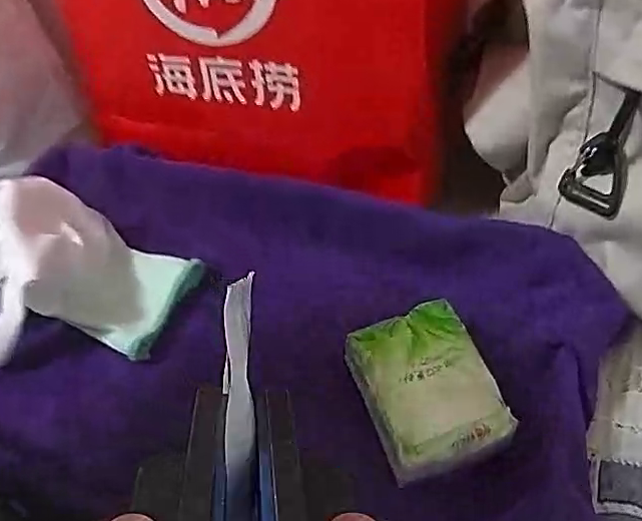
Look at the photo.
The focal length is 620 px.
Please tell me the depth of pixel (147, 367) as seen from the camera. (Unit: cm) Depth: 29.4 cm.
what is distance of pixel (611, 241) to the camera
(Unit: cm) Estimated at 28.5 cm.
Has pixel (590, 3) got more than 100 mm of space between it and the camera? yes
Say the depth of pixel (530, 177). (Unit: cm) Approximately 31.2 cm.
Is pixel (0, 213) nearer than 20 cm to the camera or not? no
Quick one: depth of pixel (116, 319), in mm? Around 306 mm.
